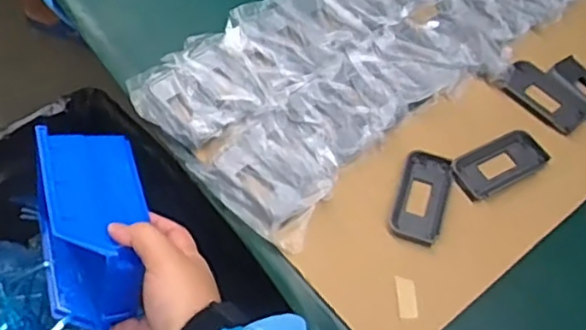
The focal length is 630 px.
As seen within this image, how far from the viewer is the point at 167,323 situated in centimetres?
41.8

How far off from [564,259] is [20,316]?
54.0cm

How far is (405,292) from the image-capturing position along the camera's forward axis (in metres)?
0.44

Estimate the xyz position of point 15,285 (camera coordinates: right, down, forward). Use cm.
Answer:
(-29.9, 12.9, 67.6)

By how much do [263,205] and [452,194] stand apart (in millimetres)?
144

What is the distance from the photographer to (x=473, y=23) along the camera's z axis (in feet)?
1.88

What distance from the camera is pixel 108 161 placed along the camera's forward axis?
50.9 centimetres

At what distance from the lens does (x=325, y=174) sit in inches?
18.27

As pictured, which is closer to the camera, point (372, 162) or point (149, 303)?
point (149, 303)

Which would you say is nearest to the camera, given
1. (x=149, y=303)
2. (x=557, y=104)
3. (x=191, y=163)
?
(x=149, y=303)

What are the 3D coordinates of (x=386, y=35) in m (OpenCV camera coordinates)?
(0.083, -0.114, 0.562)

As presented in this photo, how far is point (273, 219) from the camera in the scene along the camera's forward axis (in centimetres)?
45.7

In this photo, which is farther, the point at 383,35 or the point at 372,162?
the point at 383,35

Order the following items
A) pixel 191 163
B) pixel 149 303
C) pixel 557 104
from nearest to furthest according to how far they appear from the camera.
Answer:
pixel 149 303 < pixel 191 163 < pixel 557 104

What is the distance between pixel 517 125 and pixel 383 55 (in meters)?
0.12

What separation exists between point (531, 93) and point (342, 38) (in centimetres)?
16.8

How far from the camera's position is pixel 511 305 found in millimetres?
445

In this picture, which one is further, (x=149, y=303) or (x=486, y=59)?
(x=486, y=59)

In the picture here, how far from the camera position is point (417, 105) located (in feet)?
1.73

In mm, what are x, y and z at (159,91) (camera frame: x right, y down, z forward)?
(-109, -60, 516)

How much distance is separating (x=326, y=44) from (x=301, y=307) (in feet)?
0.77

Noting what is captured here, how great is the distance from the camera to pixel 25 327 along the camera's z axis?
0.67 metres

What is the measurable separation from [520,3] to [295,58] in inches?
8.81
